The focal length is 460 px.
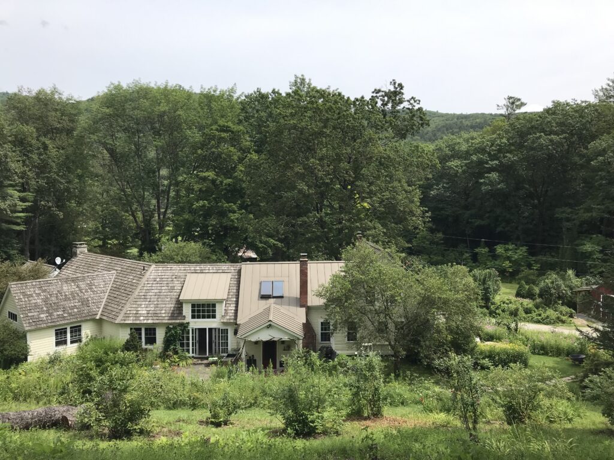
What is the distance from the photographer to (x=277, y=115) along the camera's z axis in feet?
134

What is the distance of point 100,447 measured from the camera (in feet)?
35.0

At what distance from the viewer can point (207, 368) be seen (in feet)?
78.1

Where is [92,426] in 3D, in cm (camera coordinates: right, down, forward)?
(-564, 516, 1207)

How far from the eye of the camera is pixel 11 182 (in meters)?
39.2

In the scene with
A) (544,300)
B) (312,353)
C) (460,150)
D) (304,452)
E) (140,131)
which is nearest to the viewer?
(304,452)

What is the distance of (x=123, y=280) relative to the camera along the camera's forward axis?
91.6ft

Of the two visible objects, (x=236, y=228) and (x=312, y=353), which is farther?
(x=236, y=228)

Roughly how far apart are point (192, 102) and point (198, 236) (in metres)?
14.4

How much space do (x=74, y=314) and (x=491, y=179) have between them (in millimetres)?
44005

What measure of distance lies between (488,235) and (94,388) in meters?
54.7

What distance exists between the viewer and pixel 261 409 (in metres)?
15.8

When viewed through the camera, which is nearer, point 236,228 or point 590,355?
point 590,355

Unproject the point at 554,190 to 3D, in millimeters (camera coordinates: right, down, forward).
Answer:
(27705, -4389, 51375)

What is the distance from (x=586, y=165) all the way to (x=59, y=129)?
5351 centimetres

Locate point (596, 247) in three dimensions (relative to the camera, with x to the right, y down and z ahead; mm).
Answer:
(26425, 1612, 41906)

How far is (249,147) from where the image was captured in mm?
41812

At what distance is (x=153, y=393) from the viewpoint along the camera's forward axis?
42.5ft

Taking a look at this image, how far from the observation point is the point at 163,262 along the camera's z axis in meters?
34.0

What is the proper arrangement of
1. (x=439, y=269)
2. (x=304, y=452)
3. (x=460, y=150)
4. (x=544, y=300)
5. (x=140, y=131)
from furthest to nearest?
(x=460, y=150), (x=140, y=131), (x=544, y=300), (x=439, y=269), (x=304, y=452)

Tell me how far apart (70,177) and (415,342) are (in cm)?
3791

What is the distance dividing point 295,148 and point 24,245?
29645mm

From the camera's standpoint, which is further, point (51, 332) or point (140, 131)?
point (140, 131)
